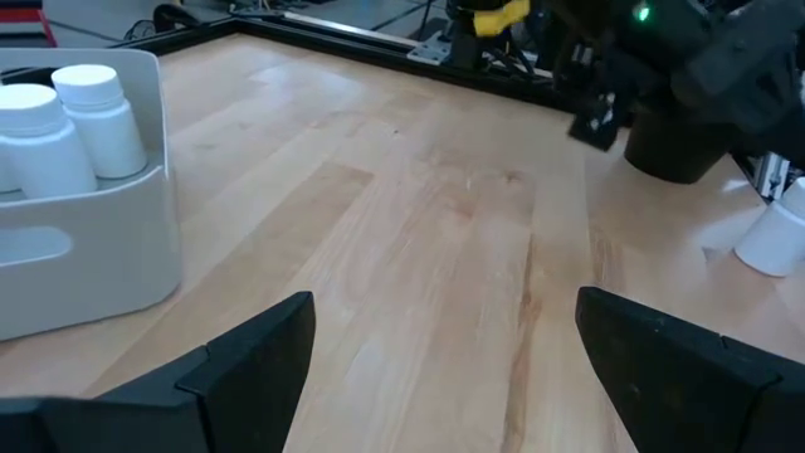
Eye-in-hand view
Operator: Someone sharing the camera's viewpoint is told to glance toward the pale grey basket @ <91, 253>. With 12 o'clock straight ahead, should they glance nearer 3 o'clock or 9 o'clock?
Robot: 9 o'clock
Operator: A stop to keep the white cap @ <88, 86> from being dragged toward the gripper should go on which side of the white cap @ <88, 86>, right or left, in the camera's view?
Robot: right
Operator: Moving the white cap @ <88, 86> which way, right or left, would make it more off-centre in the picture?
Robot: left
